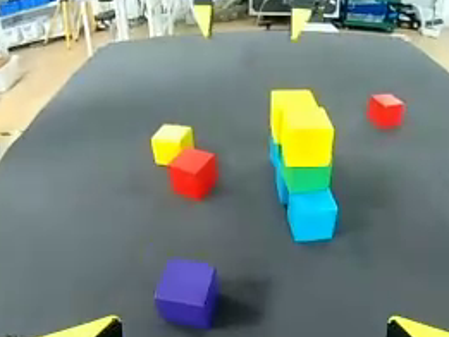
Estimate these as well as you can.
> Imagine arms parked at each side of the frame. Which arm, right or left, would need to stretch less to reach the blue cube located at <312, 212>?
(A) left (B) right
B
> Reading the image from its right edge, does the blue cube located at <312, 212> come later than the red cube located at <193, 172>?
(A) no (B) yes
A
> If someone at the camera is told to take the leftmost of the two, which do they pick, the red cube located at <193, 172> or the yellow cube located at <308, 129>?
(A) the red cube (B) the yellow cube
A
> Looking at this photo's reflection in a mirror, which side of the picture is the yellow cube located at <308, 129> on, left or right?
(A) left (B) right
A
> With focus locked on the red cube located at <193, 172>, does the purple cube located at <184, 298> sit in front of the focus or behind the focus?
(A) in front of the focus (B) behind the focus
A
